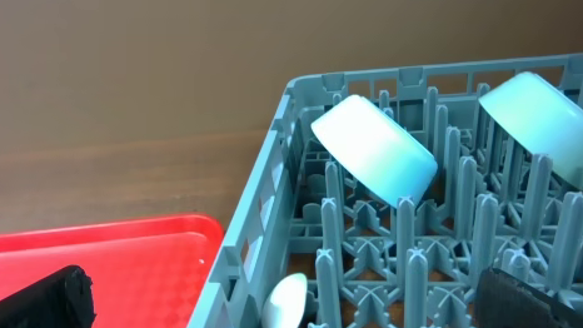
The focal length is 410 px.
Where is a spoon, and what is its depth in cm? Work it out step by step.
Pixel: (285, 308)
Edges: (262, 317), (303, 320)
Span in pixels = sqrt((303 - 262)^2 + (320 - 317)^2) = 41 px
Real span ≈ 2.7 cm
Depth = focal length * real span / span in pixels = 410 * 2.7 / 41 = 27.0 cm
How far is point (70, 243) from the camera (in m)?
0.431
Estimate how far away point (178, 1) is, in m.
0.571
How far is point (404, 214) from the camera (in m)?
0.275
